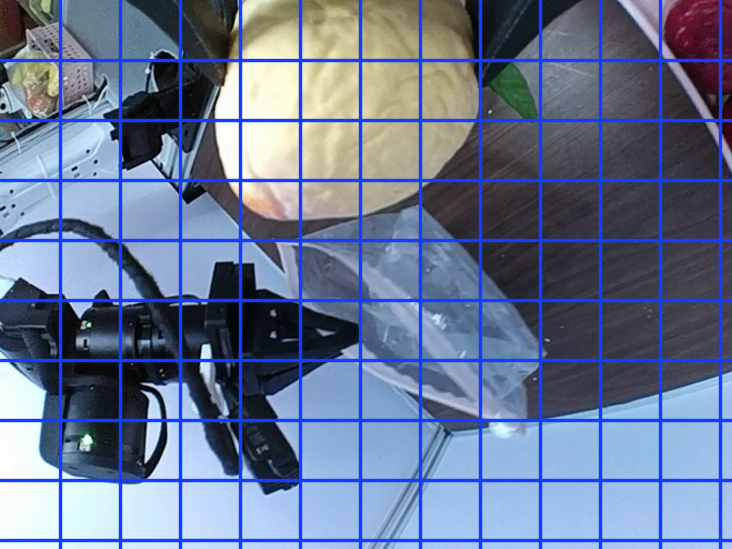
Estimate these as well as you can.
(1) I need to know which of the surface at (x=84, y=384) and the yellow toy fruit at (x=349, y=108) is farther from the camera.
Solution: the surface at (x=84, y=384)
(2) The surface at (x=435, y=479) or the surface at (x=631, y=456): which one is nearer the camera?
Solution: the surface at (x=631, y=456)
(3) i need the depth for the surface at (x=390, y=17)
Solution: 6.6 cm
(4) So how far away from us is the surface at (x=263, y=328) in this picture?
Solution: 24.4 cm
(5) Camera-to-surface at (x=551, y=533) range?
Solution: 38.4 cm
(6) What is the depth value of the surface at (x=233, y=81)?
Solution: 7.9 cm
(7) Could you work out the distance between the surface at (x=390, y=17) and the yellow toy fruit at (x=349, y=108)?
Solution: 2.1 cm
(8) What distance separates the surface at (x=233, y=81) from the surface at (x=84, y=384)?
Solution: 21.9 cm
